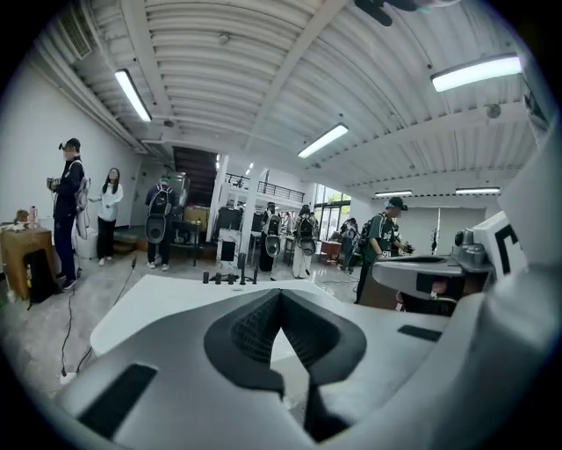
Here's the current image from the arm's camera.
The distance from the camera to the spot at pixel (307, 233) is 3.13 meters.
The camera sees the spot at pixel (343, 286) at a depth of 2.73 meters.
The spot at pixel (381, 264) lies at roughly 0.12 meters from the camera.
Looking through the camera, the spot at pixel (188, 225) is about 2.64 meters away.
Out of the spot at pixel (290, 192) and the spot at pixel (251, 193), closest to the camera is the spot at pixel (251, 193).
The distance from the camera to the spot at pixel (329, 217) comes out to 4.61 meters.
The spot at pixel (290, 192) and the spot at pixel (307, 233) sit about 1.87 meters from each other.
